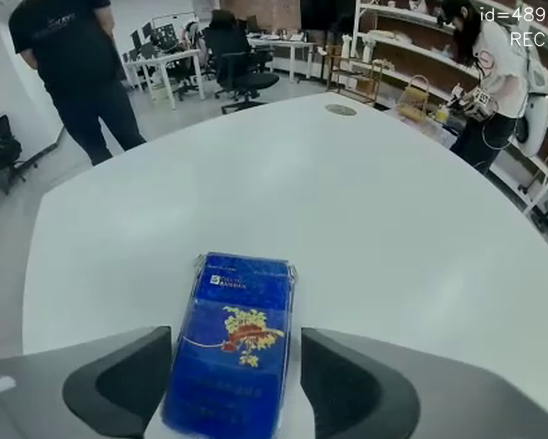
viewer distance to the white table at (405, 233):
0.17 metres
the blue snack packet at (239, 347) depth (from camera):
0.09 metres
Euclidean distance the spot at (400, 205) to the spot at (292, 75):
4.11 metres
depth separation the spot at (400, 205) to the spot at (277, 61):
3.58 metres
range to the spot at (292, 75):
3.31 metres
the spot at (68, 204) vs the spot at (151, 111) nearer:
the spot at (68, 204)
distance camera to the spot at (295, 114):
0.32 metres
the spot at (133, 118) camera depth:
0.87 metres
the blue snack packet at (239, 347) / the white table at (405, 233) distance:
0.17 metres
